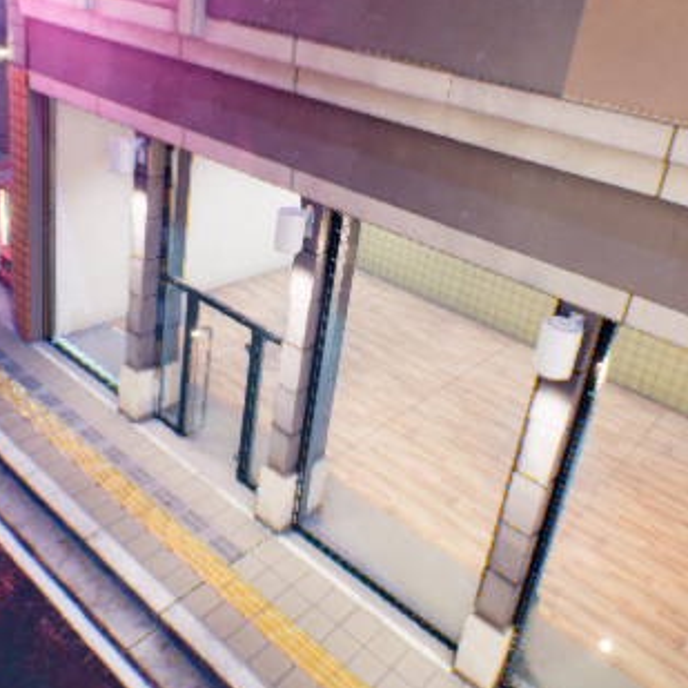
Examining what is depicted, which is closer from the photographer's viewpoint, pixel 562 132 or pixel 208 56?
pixel 562 132

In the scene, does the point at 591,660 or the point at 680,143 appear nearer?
the point at 680,143

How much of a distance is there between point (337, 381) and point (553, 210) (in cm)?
717

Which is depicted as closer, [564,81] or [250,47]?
[564,81]

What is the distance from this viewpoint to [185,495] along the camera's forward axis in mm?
9436

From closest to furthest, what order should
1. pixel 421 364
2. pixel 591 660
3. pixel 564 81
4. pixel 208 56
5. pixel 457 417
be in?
pixel 564 81
pixel 208 56
pixel 591 660
pixel 457 417
pixel 421 364

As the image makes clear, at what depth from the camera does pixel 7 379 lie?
10968 mm

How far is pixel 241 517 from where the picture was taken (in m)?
9.25

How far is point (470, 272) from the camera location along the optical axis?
585 inches

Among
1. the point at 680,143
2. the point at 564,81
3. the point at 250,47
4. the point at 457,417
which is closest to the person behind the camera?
the point at 680,143

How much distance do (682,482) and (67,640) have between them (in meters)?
8.76

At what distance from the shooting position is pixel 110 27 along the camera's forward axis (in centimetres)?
817

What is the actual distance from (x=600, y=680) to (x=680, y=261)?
499 cm

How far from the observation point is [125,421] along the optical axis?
10523 mm

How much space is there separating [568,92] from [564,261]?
1.34m

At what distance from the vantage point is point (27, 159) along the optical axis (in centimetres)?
1038

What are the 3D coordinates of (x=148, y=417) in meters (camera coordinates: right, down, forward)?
(-2.87, 0.99, 10.65)

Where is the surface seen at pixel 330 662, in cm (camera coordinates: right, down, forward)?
(-14, 312, 772)

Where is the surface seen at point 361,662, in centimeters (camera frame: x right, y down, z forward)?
(18, 314, 778)

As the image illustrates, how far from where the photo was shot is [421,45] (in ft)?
18.3

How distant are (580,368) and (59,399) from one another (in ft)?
25.7

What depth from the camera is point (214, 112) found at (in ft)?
25.1

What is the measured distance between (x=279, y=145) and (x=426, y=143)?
5.92ft
